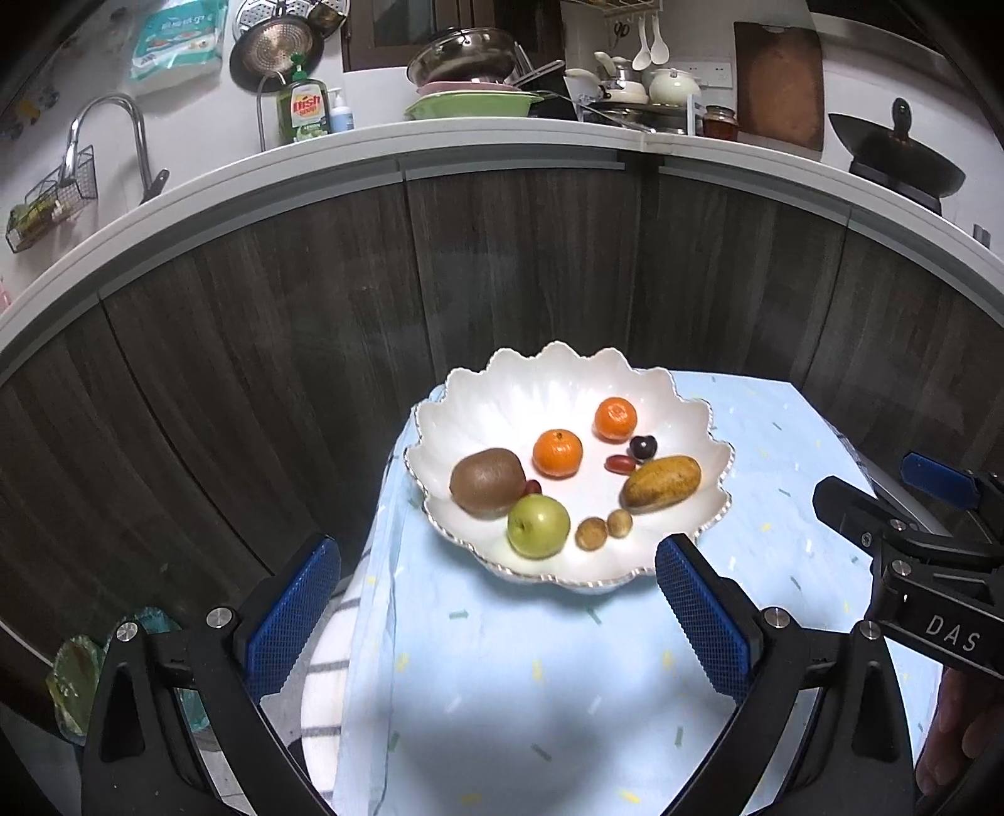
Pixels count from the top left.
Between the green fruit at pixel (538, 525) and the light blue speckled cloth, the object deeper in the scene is the green fruit.
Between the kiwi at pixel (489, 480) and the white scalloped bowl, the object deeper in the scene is the white scalloped bowl.
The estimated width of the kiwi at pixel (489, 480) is 0.06 metres.
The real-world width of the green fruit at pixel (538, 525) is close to 0.05 metres.
